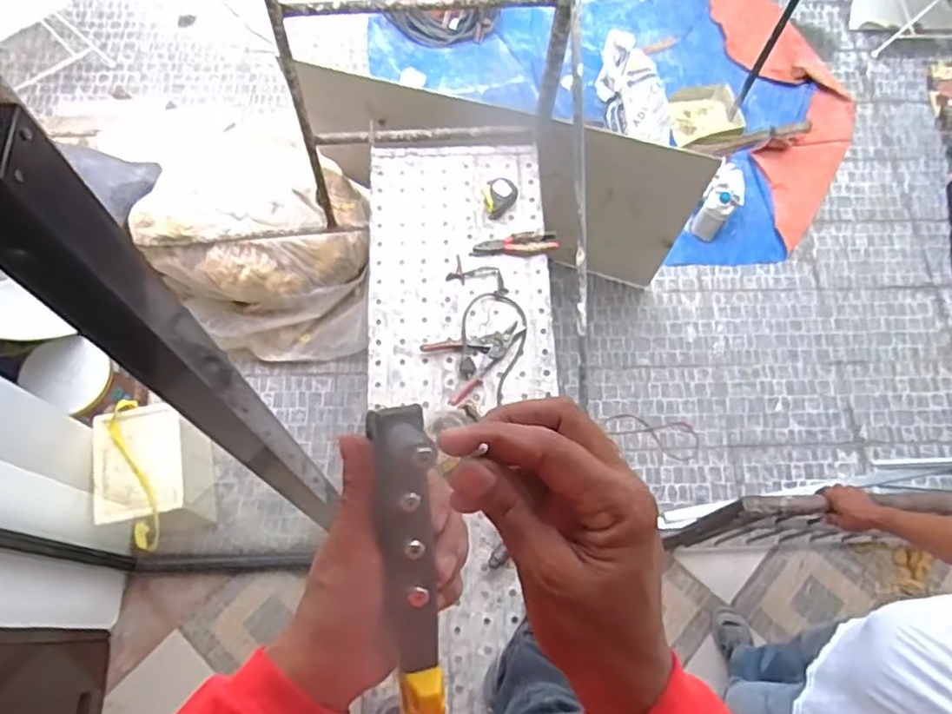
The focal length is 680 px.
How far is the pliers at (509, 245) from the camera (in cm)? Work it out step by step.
Opposite edges: (473, 245), (559, 245)
True size across the view: about 20.3 cm
Size in the image = 559 - 473 = 86 px
Distance = focal length * true size / size in the image = 680 * 20.3 / 86 = 160.5 cm
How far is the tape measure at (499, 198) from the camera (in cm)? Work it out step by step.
Opposite edges: (499, 177), (499, 218)
True size across the view: about 10.0 cm
Size in the image = 218 - 177 = 41 px
Distance = focal length * true size / size in the image = 680 * 10.0 / 41 = 165.9 cm
